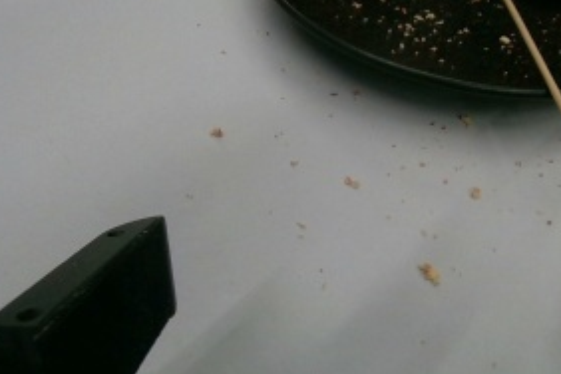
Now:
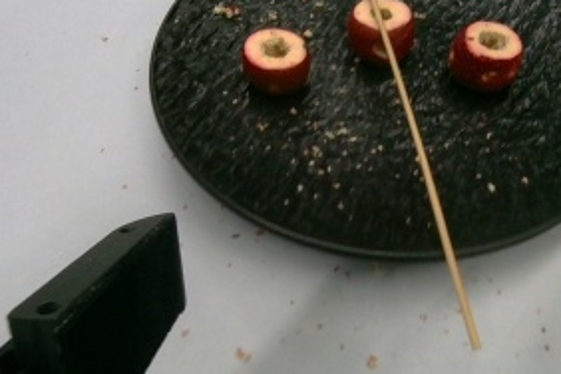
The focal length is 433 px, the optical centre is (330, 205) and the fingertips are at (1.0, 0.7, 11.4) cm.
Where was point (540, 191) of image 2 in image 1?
out of view
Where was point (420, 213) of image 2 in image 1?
[515, 71]
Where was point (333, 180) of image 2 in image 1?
[429, 45]
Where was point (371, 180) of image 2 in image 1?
[462, 50]
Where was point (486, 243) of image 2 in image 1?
out of view
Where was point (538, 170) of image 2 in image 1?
out of view
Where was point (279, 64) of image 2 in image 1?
out of view
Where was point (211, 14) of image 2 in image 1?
out of view
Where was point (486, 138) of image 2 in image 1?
out of view
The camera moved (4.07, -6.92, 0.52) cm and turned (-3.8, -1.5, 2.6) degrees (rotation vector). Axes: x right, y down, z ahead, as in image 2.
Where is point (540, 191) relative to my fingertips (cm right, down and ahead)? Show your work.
Same point in image 1: out of view, so can't triangulate
Depth ≈ 15.8 cm
Right of the camera = (x − centre x) × depth / focal length = (540 − 330) × 15.8 / 433 = 7.7 cm
Down from the camera = (y − centre y) × depth / focal length = (191 − 205) × 15.8 / 433 = -0.5 cm
From the fingertips = (right, down, depth) − fingertips = (7.7, -0.5, 15.8) − (1.0, 0.7, 11.4) = (6.7, -1.2, 4.4) cm
Between the fingers? no
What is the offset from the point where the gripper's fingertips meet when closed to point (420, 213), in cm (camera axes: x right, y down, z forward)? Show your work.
Same point in image 1: (515, 71)
Lens distortion: small
Without the rotation = (515, 71) rotated by (3.8, 1.5, -2.6) degrees = (526, 28)
Parallax in y = 28 − 213 = -185 px
Pixels from centre = 28 − 205 = -177 px
Depth = (focal length × move down − pixels from centre × move ahead) / parallax = (433 × (-6.92) − (-177) × 0.52) / (-185) = (-2996.36 − (-92.04)) / (-185) = -2904.32 / (-185) = 15.7 cm
Right of the camera = (x − centre x) × depth / focal length = (420 − 330) × 15.7 / 433 = 3.3 cm
Down from the camera = (y − centre y) × depth / focal length = (213 − 205) × 15.7 / 433 = 0.3 cm
From the fingertips = (right, down, depth) − fingertips = (3.3, 0.3, 15.7) − (1.0, 0.7, 11.4) = (2.3, -0.4, 4.3) cm
Between the fingers? no
